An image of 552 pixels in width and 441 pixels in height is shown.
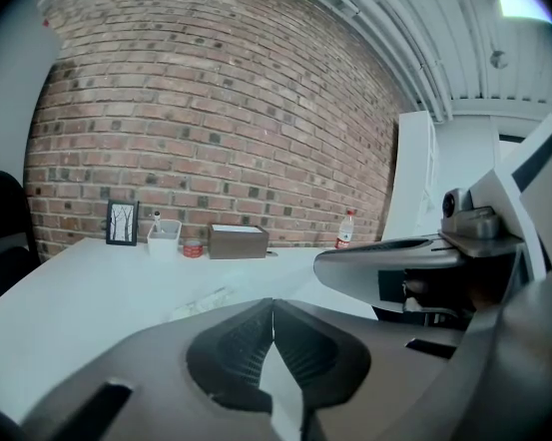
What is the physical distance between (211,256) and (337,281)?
42.0cm

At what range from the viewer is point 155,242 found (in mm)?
354

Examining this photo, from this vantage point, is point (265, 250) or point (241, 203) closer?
point (265, 250)

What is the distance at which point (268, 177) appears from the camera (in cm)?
60.4

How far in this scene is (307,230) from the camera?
764 millimetres

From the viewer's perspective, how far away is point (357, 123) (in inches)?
30.94

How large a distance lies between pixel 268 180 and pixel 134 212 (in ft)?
1.661

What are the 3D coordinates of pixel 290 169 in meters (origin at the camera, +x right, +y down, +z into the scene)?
(0.066, -0.227, 0.644)

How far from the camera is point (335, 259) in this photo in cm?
10.4

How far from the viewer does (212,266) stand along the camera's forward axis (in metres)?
0.401

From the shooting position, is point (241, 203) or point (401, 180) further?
point (401, 180)

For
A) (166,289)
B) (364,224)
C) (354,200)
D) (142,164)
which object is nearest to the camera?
(166,289)

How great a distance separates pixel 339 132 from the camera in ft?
2.392

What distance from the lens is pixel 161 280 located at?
28.1cm

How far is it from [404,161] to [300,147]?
0.955 m

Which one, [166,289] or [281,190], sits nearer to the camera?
[166,289]

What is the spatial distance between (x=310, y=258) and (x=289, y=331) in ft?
1.812

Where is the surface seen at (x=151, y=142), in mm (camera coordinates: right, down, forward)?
(-409, -263, 379)

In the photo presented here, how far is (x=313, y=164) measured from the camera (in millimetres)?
694

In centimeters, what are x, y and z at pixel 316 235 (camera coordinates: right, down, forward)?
(22.3, 8.4, 80.2)

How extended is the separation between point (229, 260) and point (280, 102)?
0.664 meters

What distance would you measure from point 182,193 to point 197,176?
79 millimetres

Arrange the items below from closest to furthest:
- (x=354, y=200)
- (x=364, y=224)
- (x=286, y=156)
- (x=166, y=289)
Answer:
(x=166, y=289), (x=286, y=156), (x=354, y=200), (x=364, y=224)
